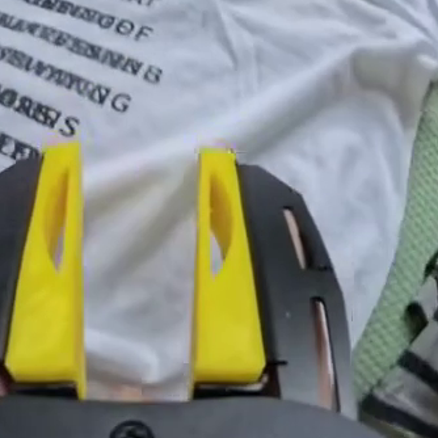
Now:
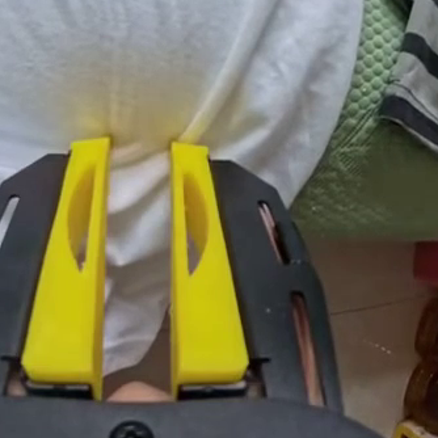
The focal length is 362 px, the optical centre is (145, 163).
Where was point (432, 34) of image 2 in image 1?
[430, 351]
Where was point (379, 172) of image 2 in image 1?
hidden
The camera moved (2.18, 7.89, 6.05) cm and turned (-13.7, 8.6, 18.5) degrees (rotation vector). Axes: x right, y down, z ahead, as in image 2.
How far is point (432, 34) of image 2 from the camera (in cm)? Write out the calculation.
In image 1: (430, 351)
Lens distortion: too large to triangulate
Depth by eye ~ 14.3 cm
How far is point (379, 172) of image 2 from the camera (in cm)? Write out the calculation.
In image 1: hidden, so can't triangulate
Depth by eye ~ 17.1 cm
